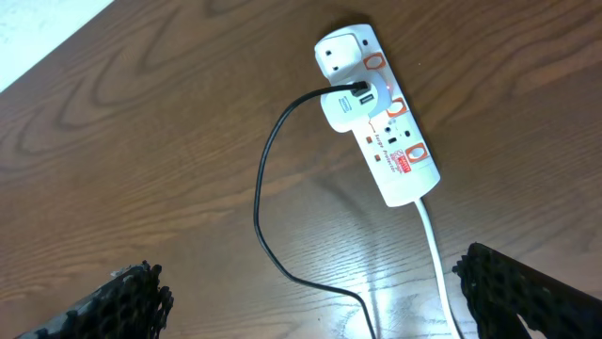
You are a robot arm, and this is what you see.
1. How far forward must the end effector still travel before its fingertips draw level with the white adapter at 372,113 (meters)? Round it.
0.23 meters along the approach axis.
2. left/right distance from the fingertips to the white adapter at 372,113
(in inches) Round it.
Roughly 3 inches right.
